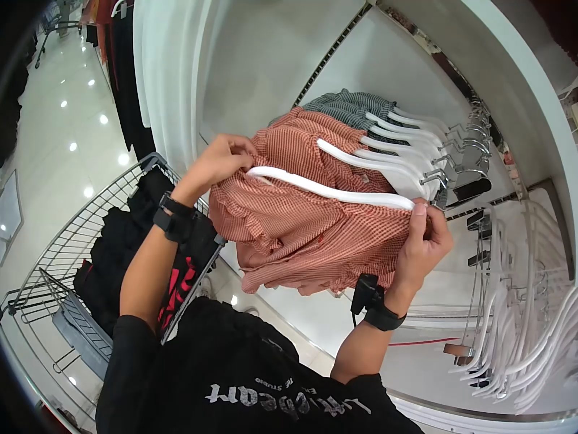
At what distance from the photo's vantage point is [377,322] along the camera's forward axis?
27.4 cm

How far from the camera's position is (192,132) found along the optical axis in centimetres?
51.9

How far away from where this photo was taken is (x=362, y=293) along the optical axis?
12.04 inches

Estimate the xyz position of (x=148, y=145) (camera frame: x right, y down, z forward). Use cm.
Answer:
(-62.9, -30.5, 80.0)

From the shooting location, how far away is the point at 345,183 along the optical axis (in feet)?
1.120

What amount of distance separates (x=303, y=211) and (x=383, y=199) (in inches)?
4.70

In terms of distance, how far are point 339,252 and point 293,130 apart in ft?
0.661

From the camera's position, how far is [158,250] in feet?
0.833

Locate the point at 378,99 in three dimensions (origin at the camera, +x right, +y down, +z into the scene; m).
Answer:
(0.186, -0.254, 0.401)

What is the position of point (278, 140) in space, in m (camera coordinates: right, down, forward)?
(-0.019, -0.124, 0.348)

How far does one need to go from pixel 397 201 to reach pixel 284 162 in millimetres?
204

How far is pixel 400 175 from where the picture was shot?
25.8 centimetres

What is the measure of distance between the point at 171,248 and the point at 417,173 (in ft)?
1.144

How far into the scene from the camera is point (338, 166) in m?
0.330

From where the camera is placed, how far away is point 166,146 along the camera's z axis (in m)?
0.617

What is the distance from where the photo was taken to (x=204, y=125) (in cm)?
125.4
